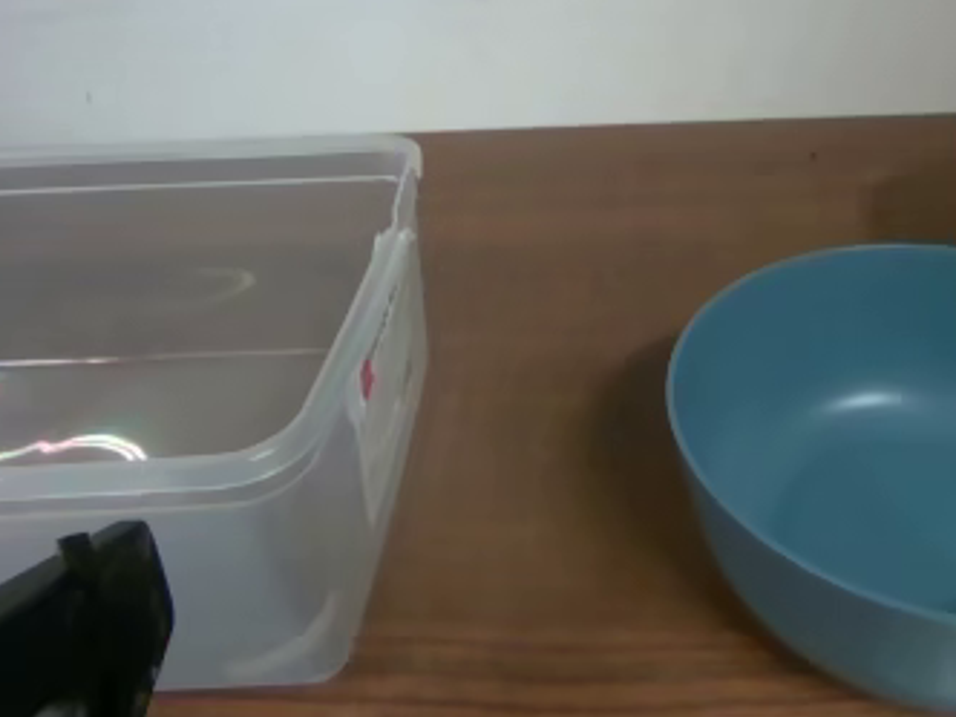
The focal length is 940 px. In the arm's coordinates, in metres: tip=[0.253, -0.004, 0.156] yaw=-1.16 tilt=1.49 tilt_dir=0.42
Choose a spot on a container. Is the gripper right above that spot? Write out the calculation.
Container: pixel (44, 346)
Where the gripper would land: below the image
Offset right in the image ≈ -0.264 m
Offset up in the image ≈ 0.267 m
Image right, in the arm's axes = (cos(yaw), sin(yaw)) = (cos(-1.16), sin(-1.16)) = (0.399, -0.917)
Image up, in the arm's axes = (-sin(yaw), cos(yaw)) = (0.917, 0.399)
Move = offset right · image right + offset up · image up = -0.264 · (0.399, -0.917) + 0.267 · (0.917, 0.399) = (0.140, 0.349) m
New position = tip + move = (0.253, -0.004) + (0.140, 0.349) = (0.393, 0.345) m
Length of the move = √(0.140² + 0.349²) = 0.376 m
Lined up (within 0.02 m)? 0.376 ≥ 0.02, so no
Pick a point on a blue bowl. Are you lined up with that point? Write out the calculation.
Blue bowl: pixel (943, 410)
Where the gripper would land: below the image
Offset right in the image ≈ 0.114 m
Offset up in the image ≈ 0.208 m
Image right, in the arm's axes = (cos(yaw), sin(yaw)) = (cos(-1.16), sin(-1.16)) = (0.399, -0.917)
Image up, in the arm's axes = (-sin(yaw), cos(yaw)) = (0.917, 0.399)
Move = offset right · image right + offset up · image up = 0.114 · (0.399, -0.917) + 0.208 · (0.917, 0.399) = (0.236, -0.022) m
New position = tip + move = (0.253, -0.004) + (0.236, -0.022) = (0.489, -0.026) m
Length of the move = √(0.236² + (-0.022)²) = 0.237 m
Lined up (within 0.02 m)? 0.237 ≥ 0.02, so no
